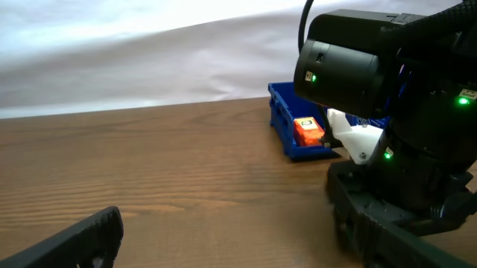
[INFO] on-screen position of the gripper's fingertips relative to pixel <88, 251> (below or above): above
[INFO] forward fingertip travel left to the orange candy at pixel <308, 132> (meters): 0.285
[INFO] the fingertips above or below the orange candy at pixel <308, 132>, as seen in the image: below
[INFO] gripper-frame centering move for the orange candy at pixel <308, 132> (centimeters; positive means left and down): [-10.3, 9.7]
